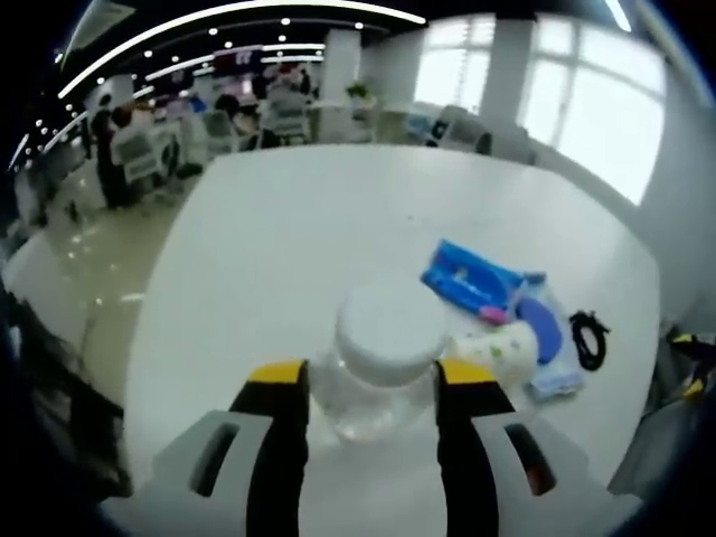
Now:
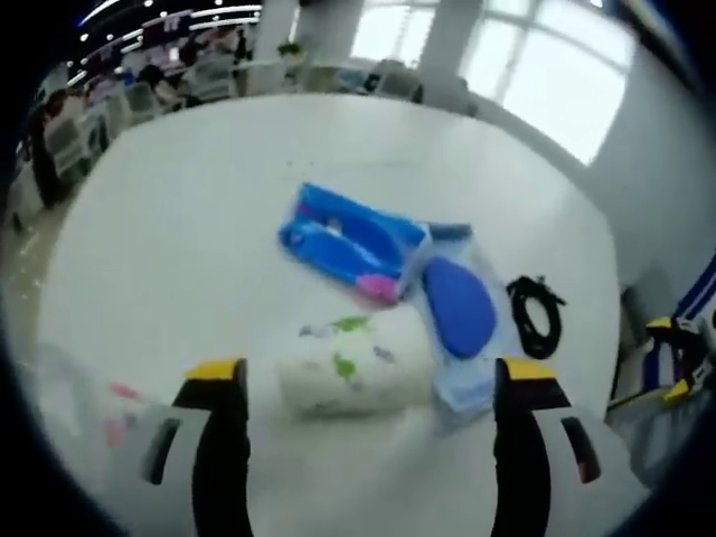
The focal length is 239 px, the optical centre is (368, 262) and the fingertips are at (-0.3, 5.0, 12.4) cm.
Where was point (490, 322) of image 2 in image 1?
[558, 342]
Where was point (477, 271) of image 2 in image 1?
[550, 306]
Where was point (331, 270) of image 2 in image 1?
[463, 302]
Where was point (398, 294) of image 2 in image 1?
[505, 320]
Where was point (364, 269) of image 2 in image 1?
[483, 302]
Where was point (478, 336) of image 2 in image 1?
[551, 350]
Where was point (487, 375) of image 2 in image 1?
[557, 374]
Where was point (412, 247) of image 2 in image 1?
[515, 289]
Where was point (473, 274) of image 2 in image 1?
[548, 309]
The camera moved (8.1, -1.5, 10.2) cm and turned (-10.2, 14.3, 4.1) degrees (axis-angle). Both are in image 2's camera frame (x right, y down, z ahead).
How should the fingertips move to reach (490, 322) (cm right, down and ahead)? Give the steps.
Match in image 1: (558, 342)
Lens distortion: too large to triangulate
Depth ≈ 21.0 cm
Right of the camera ≈ 12.2 cm
Down from the camera ≈ 6.0 cm
From the fingertips = (right, down, depth) - fingertips = (12.2, 6.0, 21.0) - (-0.3, 5.0, 12.4) = (12.5, 1.0, 8.6) cm
Between the fingers? no
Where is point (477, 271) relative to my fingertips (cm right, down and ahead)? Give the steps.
Match in image 1: (550, 306)
Lens distortion: too large to triangulate
Depth ≈ 25.6 cm
Right of the camera ≈ 12.6 cm
Down from the camera ≈ 1.0 cm
From the fingertips = (right, down, depth) - fingertips = (12.6, 1.0, 25.6) - (-0.3, 5.0, 12.4) = (12.9, -4.0, 13.2) cm
Between the fingers? no
